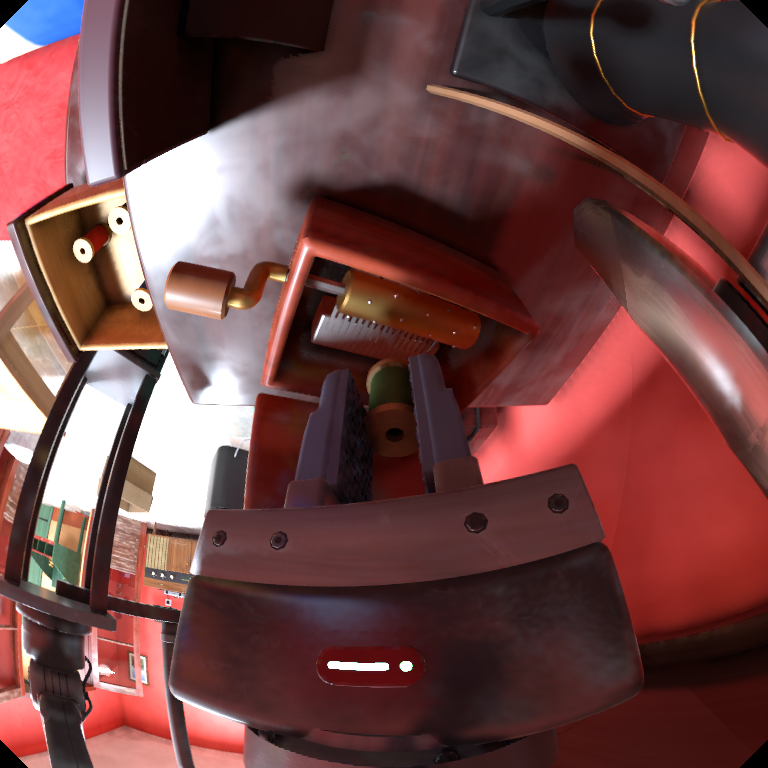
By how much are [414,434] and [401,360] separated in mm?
41

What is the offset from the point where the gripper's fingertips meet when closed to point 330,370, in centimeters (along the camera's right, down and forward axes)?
(-3.4, -1.4, 5.4)

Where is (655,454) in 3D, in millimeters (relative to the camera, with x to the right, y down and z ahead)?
(239, 62, 200)

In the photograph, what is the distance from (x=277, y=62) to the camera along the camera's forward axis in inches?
3.27

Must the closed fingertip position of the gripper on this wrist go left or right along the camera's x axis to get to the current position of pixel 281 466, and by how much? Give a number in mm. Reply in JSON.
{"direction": "left", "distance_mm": 52}

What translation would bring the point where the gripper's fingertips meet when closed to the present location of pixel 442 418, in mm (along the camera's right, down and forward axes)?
(15, 4, -42)

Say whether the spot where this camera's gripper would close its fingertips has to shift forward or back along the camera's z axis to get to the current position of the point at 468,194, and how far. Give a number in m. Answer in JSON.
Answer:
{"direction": "forward", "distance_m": 0.018}

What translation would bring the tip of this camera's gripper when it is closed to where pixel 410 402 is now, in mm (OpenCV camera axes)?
(9, 2, -1)

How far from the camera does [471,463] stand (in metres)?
0.07

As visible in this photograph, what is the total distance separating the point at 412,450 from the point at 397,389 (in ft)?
0.09

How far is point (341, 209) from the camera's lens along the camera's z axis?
0.14 m

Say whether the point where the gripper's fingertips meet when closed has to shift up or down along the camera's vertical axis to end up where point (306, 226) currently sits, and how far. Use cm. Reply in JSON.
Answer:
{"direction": "up", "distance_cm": 6.9}

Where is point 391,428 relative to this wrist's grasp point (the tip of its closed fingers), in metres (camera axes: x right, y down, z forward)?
(0.001, 0.014, 0.005)

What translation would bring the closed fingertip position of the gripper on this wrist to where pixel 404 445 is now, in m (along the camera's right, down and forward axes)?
(0.006, 0.020, 0.000)

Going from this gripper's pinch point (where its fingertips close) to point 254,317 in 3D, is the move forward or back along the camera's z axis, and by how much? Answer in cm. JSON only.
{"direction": "forward", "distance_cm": 6.6}

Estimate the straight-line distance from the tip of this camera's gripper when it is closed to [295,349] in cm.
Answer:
8.0

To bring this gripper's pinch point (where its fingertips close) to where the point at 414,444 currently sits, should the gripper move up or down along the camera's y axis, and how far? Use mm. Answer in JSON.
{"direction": "down", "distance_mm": 20}

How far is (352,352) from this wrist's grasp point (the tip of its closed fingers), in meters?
0.08

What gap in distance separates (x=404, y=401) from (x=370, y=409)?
1.5cm

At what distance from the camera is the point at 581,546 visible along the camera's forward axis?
0.05 meters
